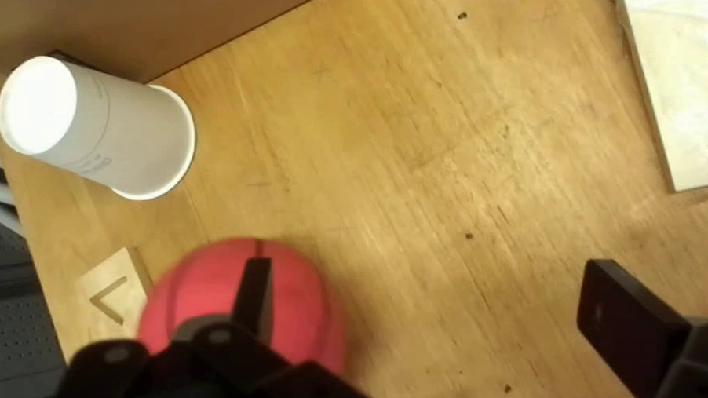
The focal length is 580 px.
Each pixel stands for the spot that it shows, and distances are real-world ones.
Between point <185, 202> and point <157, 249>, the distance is 4.2 cm.
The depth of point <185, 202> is 42.4 cm.
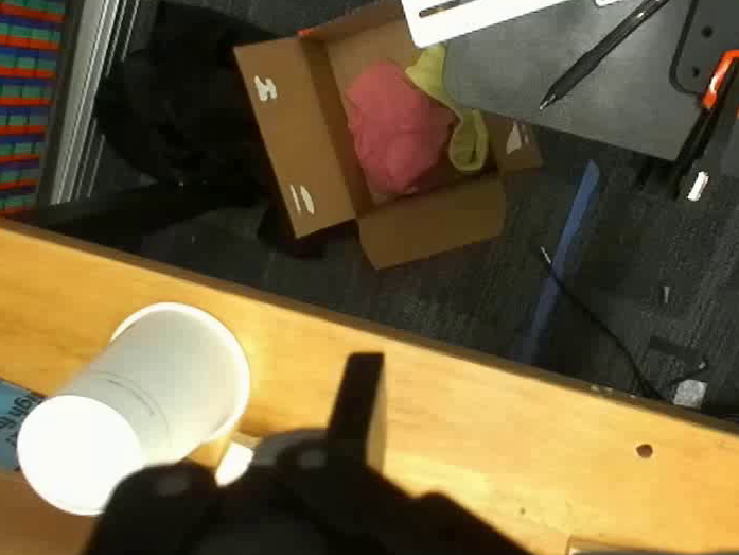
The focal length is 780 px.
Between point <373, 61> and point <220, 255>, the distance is 54.4 cm.
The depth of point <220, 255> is 149.0 cm.
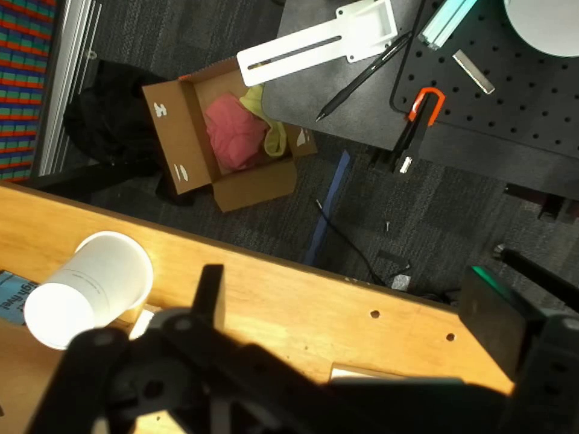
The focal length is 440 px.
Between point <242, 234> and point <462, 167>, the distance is 96.1 cm.
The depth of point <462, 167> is 54.7 cm.
